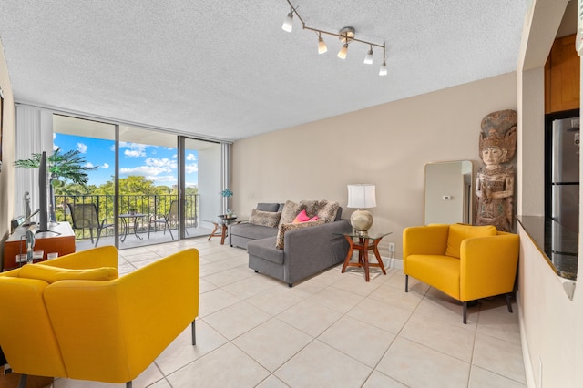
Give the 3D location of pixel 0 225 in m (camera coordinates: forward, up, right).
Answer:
(2.18, -0.30, -2.75)

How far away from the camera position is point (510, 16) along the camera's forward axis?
1.70 metres

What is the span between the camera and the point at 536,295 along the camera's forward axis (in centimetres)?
125

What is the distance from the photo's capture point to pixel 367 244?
9.81 feet

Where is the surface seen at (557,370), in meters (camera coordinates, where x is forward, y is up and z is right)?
(0.80, -0.62, 0.93)

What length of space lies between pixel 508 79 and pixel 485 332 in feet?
8.48

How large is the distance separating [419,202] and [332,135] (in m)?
1.78

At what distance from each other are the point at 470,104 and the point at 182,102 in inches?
149

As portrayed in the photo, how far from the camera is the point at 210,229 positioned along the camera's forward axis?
6406mm

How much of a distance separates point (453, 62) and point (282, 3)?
1.84 metres

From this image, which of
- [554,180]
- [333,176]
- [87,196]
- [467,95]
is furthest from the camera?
[87,196]

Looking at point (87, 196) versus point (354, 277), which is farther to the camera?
point (87, 196)

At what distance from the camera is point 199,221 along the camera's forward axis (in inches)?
272

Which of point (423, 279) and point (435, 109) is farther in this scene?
point (435, 109)

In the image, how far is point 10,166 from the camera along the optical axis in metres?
2.81

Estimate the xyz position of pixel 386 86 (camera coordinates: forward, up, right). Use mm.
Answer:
(2863, 1329, 1182)

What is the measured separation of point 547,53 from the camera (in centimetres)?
175

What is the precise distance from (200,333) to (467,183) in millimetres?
3192

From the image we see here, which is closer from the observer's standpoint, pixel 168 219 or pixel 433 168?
pixel 433 168

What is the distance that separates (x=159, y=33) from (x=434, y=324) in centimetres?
329

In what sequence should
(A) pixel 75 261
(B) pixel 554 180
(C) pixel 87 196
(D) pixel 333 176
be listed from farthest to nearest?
(C) pixel 87 196 > (D) pixel 333 176 > (B) pixel 554 180 > (A) pixel 75 261

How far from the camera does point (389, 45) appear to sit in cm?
204

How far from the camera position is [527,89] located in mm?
1989
